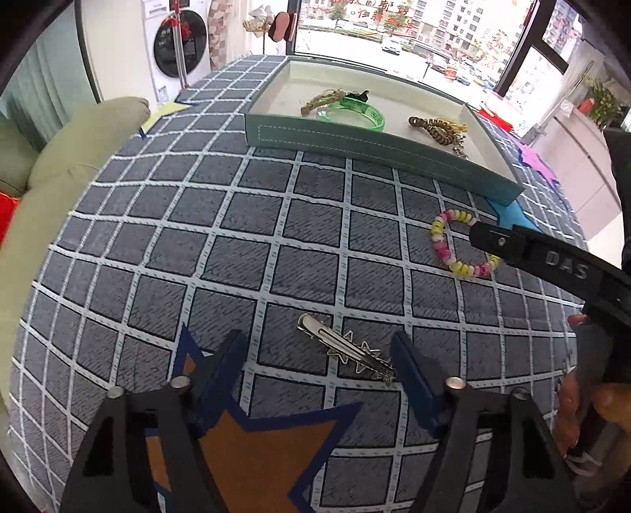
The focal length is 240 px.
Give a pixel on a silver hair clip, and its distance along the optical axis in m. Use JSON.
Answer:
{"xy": [347, 351], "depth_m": 0.119}

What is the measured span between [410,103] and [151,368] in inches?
16.57

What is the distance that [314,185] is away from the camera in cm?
17.6

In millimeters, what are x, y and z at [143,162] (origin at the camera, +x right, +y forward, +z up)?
(-168, 173, 103)

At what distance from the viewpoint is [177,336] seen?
0.116 m

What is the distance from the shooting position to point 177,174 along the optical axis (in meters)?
0.168

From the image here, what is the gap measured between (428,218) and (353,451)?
0.172 metres

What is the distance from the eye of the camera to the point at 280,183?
0.173 metres

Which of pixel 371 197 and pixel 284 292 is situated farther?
pixel 371 197

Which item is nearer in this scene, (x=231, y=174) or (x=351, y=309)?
(x=351, y=309)

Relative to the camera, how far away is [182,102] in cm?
23.0

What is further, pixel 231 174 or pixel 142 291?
pixel 231 174

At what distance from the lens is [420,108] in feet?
0.927

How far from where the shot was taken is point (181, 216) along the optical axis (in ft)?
0.493

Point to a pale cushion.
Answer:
(79, 150)

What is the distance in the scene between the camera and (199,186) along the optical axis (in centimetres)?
16.4

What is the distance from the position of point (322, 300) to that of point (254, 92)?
11.26 inches

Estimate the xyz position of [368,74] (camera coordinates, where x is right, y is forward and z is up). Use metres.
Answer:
(0.075, 0.266, 0.286)

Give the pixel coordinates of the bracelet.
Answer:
(446, 253)

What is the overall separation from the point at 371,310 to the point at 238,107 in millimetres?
259
